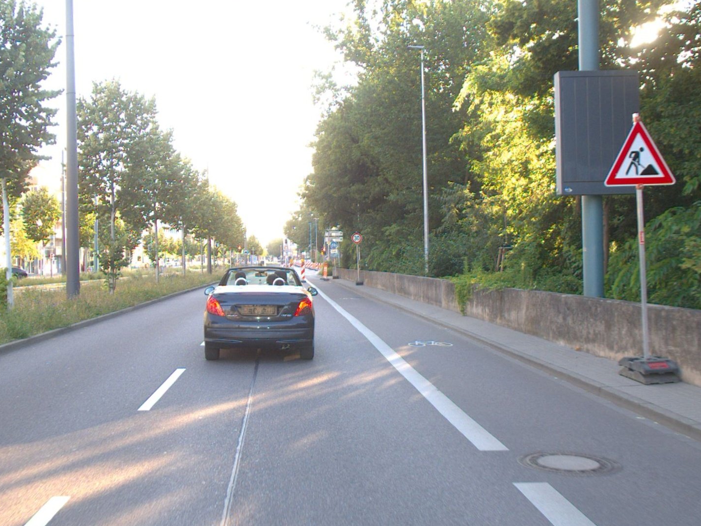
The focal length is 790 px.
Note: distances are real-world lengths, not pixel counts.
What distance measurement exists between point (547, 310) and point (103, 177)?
58.0ft

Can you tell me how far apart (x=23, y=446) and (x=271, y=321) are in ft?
16.7

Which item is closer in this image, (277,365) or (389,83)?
(277,365)

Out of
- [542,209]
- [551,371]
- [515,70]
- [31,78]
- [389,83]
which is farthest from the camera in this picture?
[389,83]

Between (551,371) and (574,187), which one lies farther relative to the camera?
(574,187)

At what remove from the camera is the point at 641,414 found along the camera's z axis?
8.05 meters

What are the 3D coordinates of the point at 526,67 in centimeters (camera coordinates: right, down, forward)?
(378, -399, 1708)

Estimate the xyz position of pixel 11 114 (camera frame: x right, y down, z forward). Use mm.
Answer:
(-7137, -2976, 16446)

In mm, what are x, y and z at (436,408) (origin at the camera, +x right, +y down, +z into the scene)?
(888, 1438, 8266)

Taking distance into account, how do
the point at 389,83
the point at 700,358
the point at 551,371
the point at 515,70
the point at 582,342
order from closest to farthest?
the point at 700,358 → the point at 551,371 → the point at 582,342 → the point at 515,70 → the point at 389,83

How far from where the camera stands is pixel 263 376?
1042cm

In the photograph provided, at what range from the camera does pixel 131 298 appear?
24.0m

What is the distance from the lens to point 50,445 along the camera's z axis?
260 inches

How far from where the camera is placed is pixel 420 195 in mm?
32017

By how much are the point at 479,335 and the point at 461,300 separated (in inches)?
206

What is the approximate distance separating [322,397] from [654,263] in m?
6.17

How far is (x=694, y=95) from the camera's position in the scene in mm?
13674

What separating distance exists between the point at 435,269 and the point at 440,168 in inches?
149

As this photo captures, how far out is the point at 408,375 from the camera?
10.6 meters

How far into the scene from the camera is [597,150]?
1292cm

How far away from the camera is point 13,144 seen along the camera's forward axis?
17482 millimetres

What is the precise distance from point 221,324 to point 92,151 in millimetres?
16593

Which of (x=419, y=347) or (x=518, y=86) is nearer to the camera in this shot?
(x=419, y=347)
